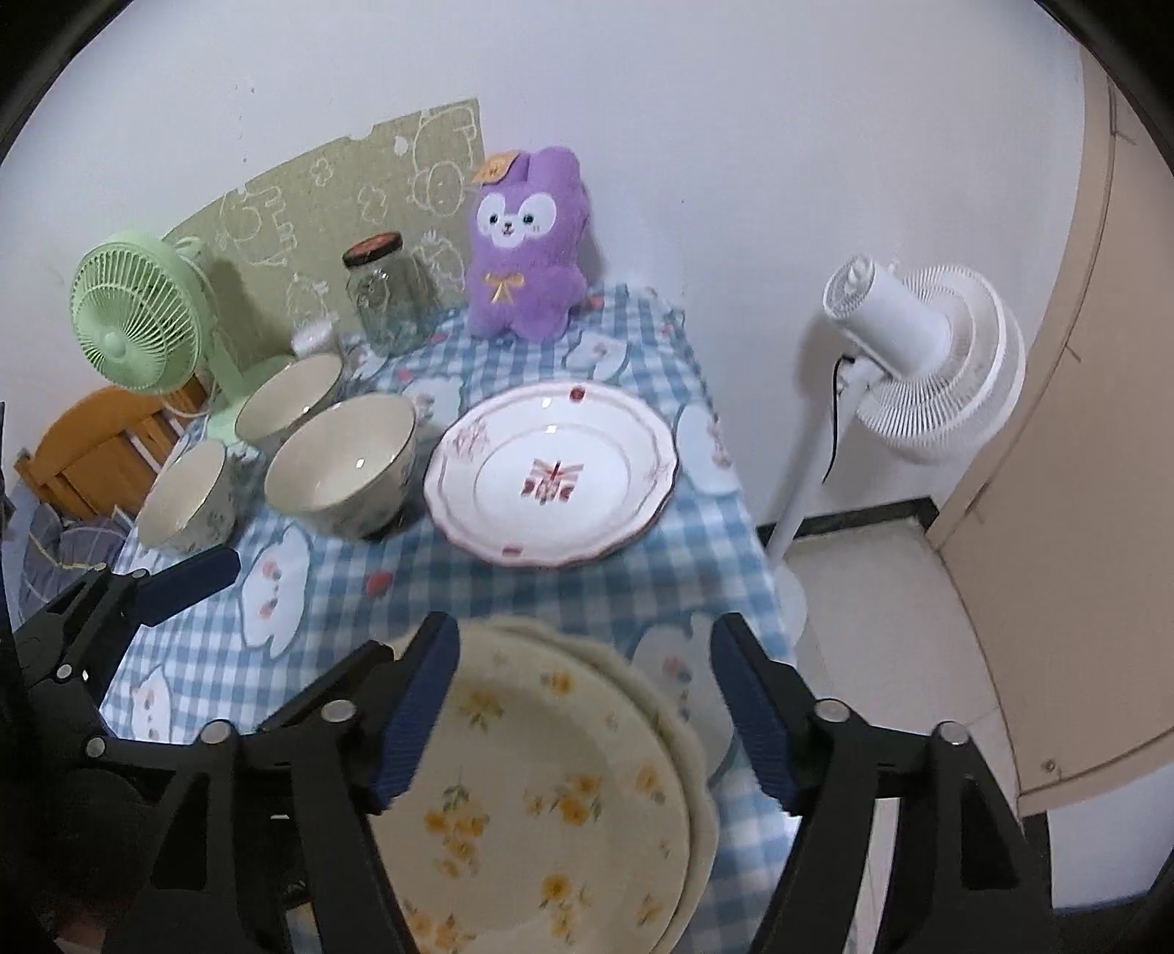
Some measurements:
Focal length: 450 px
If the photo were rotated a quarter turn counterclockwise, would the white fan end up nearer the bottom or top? top
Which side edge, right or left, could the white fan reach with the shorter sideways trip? right
